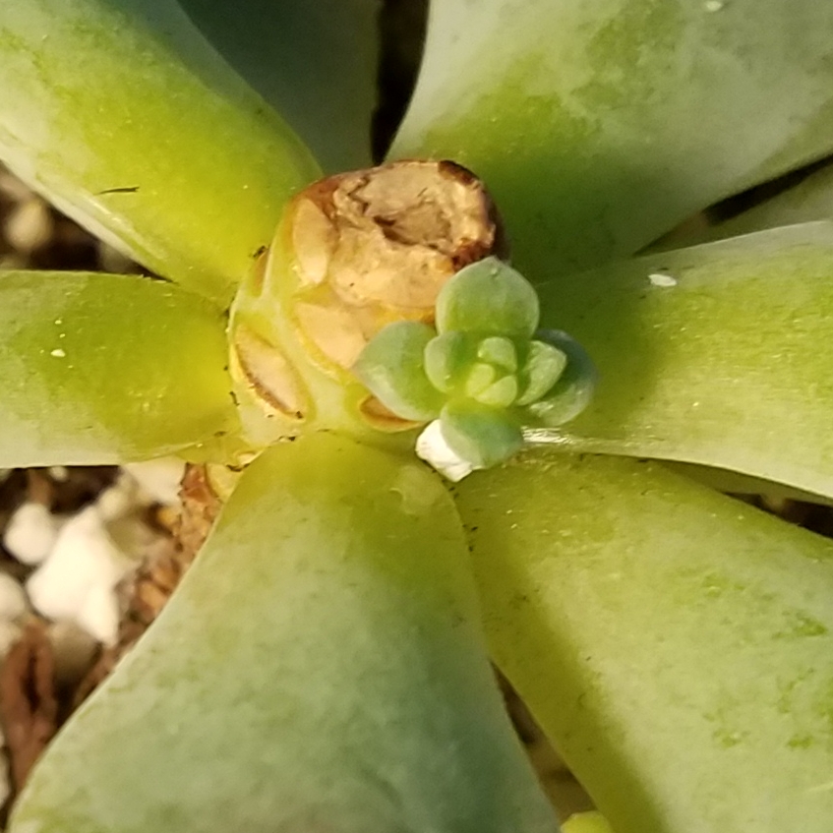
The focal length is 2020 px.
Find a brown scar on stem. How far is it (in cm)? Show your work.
Position in the image: (383, 249)
Opposite edges: (296, 310), (479, 180)
Size in pixels = √((479 - 296)² + (310 - 180)²) = 224 px
Real size ≈ 1.3 cm
Depth = focal length × real size / size in pixels = 2020 × 1.3 / 224 = 11.7 cm
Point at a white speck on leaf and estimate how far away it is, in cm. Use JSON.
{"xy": [441, 453], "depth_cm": 12.0}
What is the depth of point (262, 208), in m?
0.126
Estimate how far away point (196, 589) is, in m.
0.117
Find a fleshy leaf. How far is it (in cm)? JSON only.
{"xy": [488, 301], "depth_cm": 10.9}
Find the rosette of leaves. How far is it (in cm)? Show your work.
Position in the image: (480, 366)
Opposite edges: (360, 356), (594, 374)
Size in pixels = √((594 - 360)² + (374 - 356)²) = 235 px
Real size ≈ 1.3 cm
Depth = focal length × real size / size in pixels = 2020 × 1.3 / 235 = 11.2 cm
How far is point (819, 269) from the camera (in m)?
0.121
